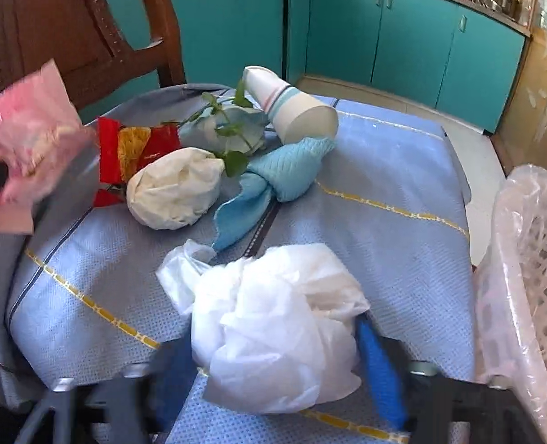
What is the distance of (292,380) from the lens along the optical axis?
0.081 m

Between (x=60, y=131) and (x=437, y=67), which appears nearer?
(x=60, y=131)

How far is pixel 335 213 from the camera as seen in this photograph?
192 millimetres

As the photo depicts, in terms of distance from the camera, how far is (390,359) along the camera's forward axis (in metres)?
0.074

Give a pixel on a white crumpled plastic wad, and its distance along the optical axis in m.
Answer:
(272, 321), 0.087 m

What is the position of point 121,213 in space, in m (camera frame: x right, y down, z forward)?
(-0.125, -0.009, 0.203)

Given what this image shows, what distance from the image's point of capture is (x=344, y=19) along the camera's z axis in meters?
1.231

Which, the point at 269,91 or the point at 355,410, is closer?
the point at 355,410

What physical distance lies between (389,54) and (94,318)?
1.708m

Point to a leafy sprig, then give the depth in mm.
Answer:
(223, 133), 200 mm

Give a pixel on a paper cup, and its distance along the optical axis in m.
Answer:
(290, 106), 0.200 m

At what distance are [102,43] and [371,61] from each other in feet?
5.055

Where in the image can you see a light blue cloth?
[281, 178]

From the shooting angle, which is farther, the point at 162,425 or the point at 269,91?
the point at 269,91

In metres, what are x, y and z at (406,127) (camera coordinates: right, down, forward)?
(0.157, -0.116, 0.290)

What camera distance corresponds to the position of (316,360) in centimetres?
8.2

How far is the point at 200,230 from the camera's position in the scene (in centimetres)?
18.6

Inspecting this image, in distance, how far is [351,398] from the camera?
0.107 m

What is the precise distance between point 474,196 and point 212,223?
3.621ft

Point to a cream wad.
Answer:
(174,194)

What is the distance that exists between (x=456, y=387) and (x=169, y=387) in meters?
0.087

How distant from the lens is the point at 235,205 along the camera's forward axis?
0.547 feet
